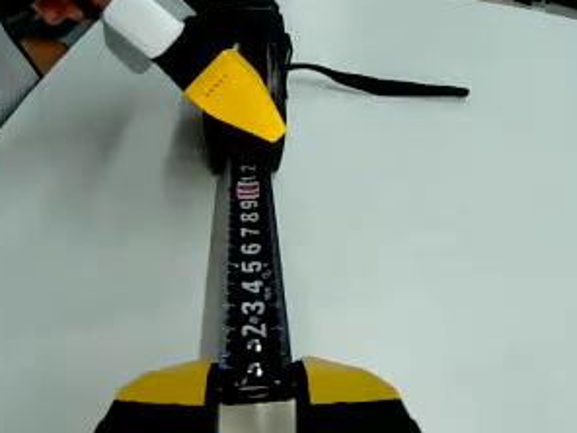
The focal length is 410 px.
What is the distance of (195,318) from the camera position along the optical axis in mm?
165

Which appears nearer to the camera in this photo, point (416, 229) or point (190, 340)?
point (190, 340)

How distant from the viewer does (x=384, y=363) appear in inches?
6.03

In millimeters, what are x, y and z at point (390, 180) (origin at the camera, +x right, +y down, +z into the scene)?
(59, -20, 232)

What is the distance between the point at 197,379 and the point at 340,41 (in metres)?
0.36

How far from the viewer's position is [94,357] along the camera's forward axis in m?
0.15

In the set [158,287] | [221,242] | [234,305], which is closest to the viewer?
[234,305]

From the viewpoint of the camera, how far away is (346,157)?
0.803 feet

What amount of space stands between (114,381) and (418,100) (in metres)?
0.28

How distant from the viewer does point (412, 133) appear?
0.870 feet

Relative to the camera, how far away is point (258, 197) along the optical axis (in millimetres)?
190

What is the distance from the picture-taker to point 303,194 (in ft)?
0.72

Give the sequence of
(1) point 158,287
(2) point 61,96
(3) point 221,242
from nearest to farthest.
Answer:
1. (1) point 158,287
2. (3) point 221,242
3. (2) point 61,96

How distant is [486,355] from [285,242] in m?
0.11

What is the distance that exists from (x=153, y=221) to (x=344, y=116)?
0.15 m

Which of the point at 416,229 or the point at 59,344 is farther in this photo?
the point at 416,229

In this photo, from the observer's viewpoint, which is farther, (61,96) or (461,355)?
(61,96)

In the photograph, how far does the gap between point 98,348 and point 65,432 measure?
1.55 inches

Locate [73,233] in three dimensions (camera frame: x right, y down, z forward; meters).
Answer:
(-0.110, 0.011, 0.192)

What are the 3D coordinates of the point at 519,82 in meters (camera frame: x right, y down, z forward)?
(0.225, -0.121, 0.338)

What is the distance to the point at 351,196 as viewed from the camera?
0.726 ft

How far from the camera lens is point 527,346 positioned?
155 mm

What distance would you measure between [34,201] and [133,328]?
109mm
